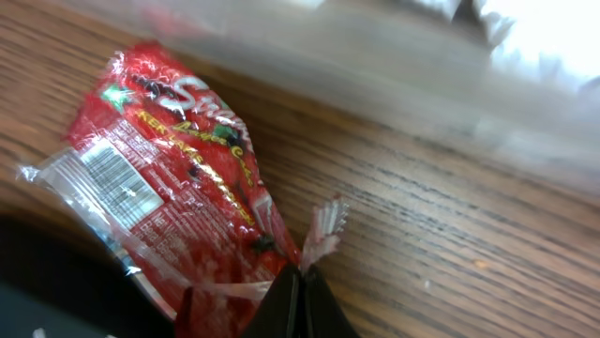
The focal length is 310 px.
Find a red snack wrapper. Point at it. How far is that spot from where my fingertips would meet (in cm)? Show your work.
Where the fingertips would meet: at (297, 277), depth ≈ 9.5 cm
Red snack wrapper: at (155, 173), depth ≈ 11.1 cm
Ahead = object depth - fingertip depth = 11.1 - 9.5 = 1.6 cm
Right of the fingertips ≈ -5.2 cm
Down from the fingertips ≈ -3.2 cm
Straight-line distance = √(ahead² + right² + down²) = √(1.6² + (-5.2)² + (-3.2)²) = 6.3 cm
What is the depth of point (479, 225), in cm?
11.8
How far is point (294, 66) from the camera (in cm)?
12.5
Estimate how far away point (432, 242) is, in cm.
12.1
